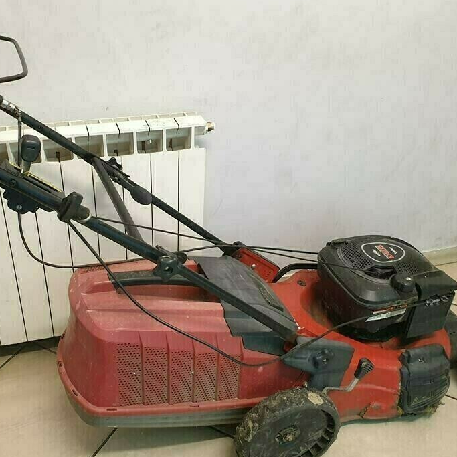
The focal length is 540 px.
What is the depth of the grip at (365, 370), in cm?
132.1
